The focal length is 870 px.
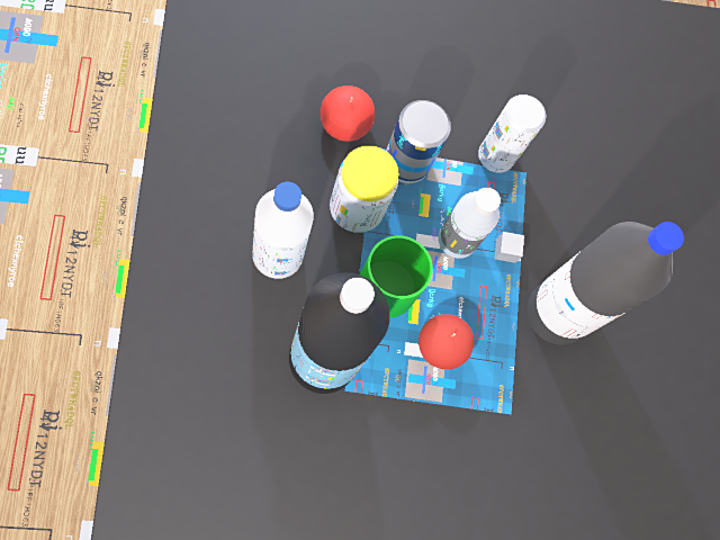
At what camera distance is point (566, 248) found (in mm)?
1193

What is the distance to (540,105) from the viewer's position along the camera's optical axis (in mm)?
1096

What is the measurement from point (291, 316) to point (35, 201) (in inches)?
41.61

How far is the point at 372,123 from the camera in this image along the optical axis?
116.3 cm

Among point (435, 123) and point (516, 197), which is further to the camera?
point (516, 197)

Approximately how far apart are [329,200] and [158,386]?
0.328 m

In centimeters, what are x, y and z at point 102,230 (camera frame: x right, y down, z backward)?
(-57.2, -8.9, -193.1)

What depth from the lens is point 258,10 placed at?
123.3cm

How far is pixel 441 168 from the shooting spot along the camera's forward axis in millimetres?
1200

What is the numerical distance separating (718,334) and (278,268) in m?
0.608

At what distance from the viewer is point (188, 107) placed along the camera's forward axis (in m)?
1.174

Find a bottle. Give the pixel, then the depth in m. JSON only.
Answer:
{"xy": [281, 231], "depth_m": 0.973}

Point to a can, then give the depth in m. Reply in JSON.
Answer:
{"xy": [512, 133], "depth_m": 1.098}

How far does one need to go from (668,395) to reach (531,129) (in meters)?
0.398

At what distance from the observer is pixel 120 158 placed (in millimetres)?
1987

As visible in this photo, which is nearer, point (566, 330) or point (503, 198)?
point (566, 330)

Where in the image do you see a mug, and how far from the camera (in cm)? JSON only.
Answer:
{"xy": [399, 271], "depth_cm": 114.2}

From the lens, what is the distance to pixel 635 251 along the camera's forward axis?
898 millimetres

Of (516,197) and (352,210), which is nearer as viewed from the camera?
(352,210)

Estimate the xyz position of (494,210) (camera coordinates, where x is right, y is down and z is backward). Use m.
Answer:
(0.161, -0.071, -1.039)
